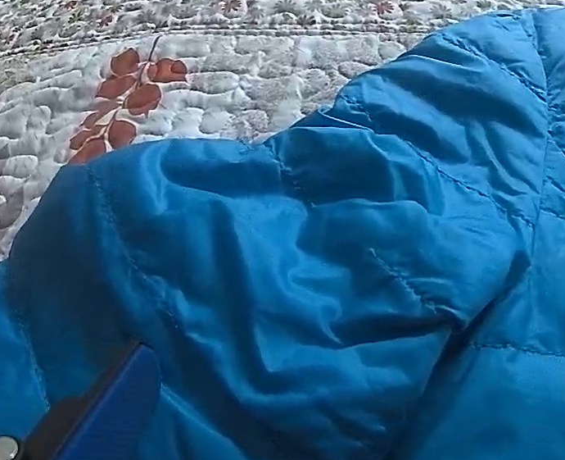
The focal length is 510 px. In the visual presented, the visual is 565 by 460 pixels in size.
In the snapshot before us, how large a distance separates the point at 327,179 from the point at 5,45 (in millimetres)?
328

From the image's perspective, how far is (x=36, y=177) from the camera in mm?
244

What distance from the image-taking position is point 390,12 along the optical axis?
0.957ft

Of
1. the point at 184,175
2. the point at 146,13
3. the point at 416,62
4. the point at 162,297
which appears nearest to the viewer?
the point at 162,297

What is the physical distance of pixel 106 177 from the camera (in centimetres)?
17.1

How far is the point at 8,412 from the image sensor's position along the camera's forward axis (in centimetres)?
15.2

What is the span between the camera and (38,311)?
0.171 meters

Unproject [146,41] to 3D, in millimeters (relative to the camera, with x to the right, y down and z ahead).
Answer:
(-89, -116, 295)

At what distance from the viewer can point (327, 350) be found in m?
0.132

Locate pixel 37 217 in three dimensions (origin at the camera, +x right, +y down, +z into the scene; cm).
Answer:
(-9.7, -0.4, 18.2)

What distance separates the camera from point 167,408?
0.133 m

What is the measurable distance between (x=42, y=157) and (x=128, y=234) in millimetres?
132

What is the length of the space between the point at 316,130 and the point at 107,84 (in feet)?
0.530

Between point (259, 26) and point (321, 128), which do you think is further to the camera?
point (259, 26)

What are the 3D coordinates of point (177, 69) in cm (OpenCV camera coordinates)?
(-6.3, -9.1, 27.9)

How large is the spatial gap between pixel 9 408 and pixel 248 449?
0.306 ft

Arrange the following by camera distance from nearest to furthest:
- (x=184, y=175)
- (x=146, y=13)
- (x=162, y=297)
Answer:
(x=162, y=297) < (x=184, y=175) < (x=146, y=13)

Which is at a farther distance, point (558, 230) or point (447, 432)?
point (558, 230)

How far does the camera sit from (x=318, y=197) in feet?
0.561

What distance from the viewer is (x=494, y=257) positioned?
0.451ft

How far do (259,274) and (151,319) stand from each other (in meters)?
0.036

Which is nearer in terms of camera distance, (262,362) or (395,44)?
(262,362)

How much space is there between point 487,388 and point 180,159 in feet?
0.413
